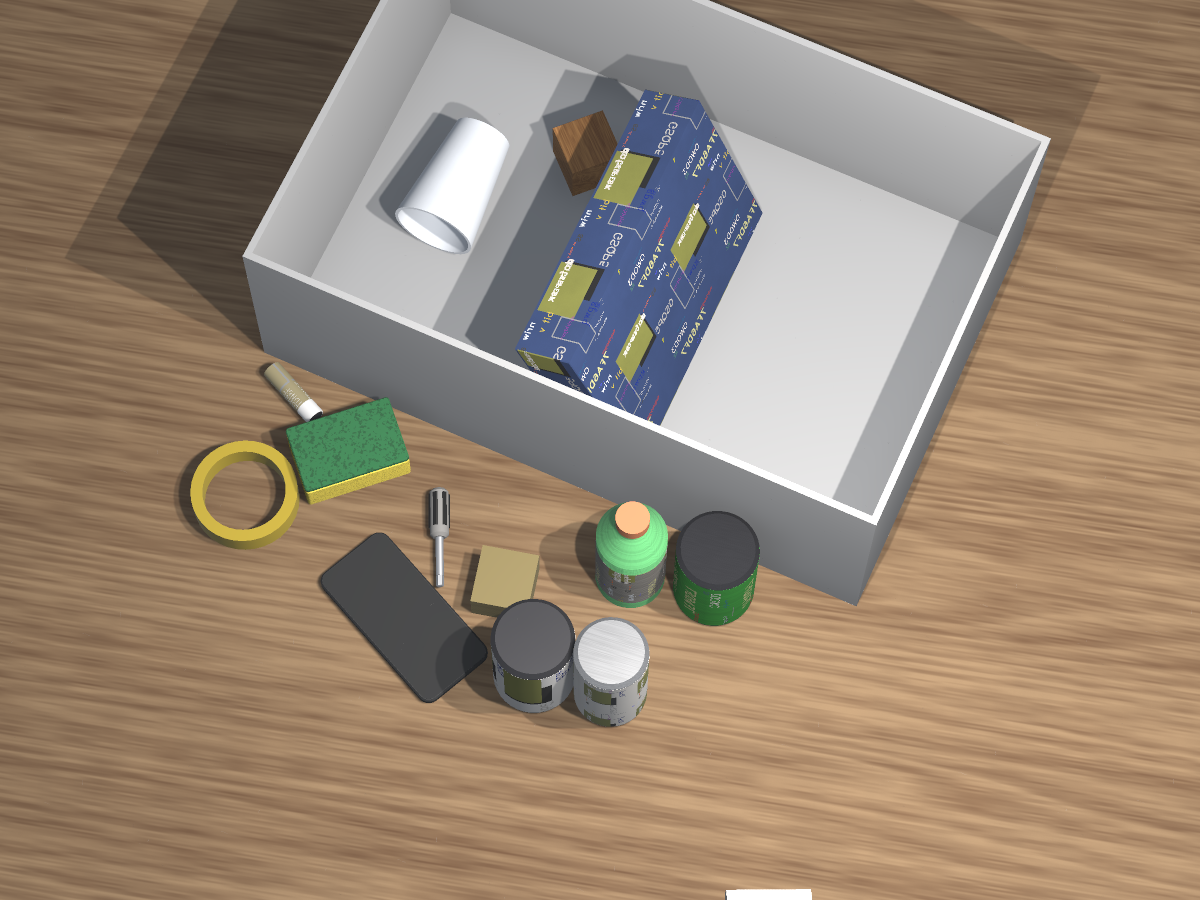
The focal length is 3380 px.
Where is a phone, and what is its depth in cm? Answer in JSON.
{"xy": [404, 617], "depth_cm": 305.4}
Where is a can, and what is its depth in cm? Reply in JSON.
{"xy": [715, 568], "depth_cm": 296.4}
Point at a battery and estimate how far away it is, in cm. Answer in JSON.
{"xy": [293, 392], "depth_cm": 312.0}
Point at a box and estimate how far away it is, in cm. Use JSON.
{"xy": [645, 262], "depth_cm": 301.1}
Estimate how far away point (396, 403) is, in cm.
312.0
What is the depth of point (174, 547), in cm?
308.5
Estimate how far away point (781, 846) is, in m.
2.988
